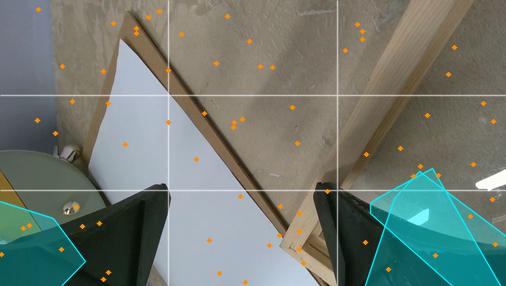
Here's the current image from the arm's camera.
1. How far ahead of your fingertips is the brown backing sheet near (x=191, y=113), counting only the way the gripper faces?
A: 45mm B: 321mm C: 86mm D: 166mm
C
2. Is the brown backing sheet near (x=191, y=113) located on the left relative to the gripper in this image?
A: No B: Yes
B
